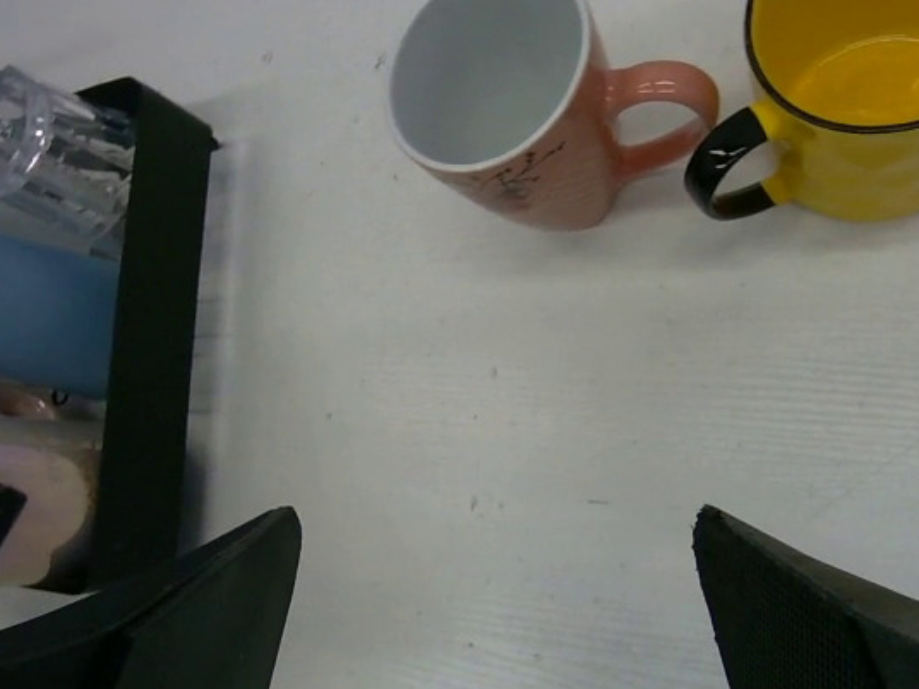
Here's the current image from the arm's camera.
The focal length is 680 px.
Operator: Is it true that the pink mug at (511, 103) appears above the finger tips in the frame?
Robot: yes
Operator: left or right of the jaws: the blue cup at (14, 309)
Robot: left
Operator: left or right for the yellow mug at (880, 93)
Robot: right
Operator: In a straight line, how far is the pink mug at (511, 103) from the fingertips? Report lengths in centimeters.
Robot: 18.3 centimeters
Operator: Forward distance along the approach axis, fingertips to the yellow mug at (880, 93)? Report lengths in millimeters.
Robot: 193 millimeters
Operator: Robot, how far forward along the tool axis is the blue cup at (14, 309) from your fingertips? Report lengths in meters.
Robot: 0.171 meters
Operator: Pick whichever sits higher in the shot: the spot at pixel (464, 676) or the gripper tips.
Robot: the gripper tips
